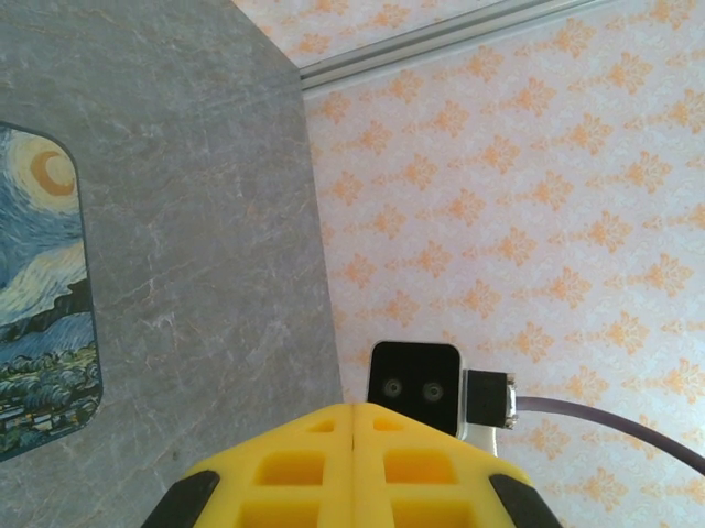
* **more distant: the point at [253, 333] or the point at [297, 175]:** The point at [297, 175].
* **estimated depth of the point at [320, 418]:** 8 centimeters.
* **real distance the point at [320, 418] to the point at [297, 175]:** 57 centimeters.
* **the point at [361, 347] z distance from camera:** 72 centimeters.
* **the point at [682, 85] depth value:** 57 centimeters.
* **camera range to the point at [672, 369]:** 58 centimeters.
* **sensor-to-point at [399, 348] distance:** 20 centimeters.
